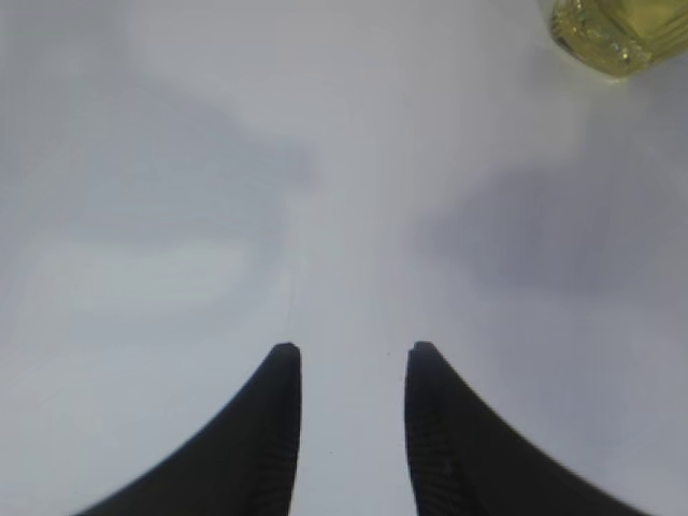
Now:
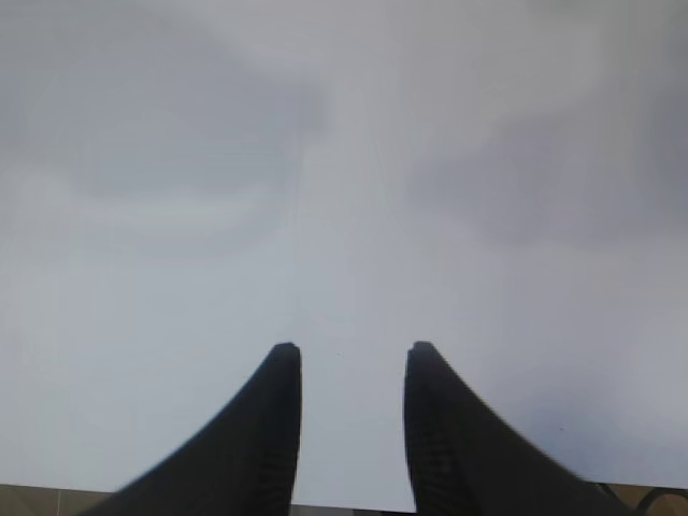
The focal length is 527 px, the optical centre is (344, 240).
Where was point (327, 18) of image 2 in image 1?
[320, 132]
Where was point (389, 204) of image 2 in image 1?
[379, 298]
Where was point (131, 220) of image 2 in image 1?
[133, 317]
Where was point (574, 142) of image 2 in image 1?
[549, 239]
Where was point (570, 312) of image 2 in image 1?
[556, 402]
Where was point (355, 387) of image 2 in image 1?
[348, 481]
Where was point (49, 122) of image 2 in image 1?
[62, 225]
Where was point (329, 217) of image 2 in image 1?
[322, 311]
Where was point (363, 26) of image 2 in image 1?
[353, 138]
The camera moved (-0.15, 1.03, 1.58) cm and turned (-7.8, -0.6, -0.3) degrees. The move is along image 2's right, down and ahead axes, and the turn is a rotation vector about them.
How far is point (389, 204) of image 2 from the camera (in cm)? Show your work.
In image 1: (379, 298)
Lens distortion: small
Corrected for the turn = (379, 298) rotated by (7.8, 0.6, 0.3) degrees = (384, 226)
Parallax in y = 226 - 204 = 22 px
Pixels from centre = 226 - 240 = -14 px
Depth = (focal length · move down - pixels from centre · move ahead) / parallax = (527 · 1.03 - (-14) · 1.58) / 22 = (542.81 - (-22.12)) / 22 = 564.93 / 22 = 25.7 cm
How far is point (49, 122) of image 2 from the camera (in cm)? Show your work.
In image 1: (62, 225)
Lens distortion: small
Corrected for the turn = (62, 225) rotated by (7.8, 0.6, 0.3) degrees = (66, 151)
Parallax in y = 151 - 122 = 29 px
Pixels from centre = 151 - 240 = -89 px
Depth = (focal length · move down - pixels from centre · move ahead) / parallax = (527 · 1.03 - (-89) · 1.58) / 29 = (542.81 - (-140.62)) / 29 = 683.43 / 29 = 23.6 cm
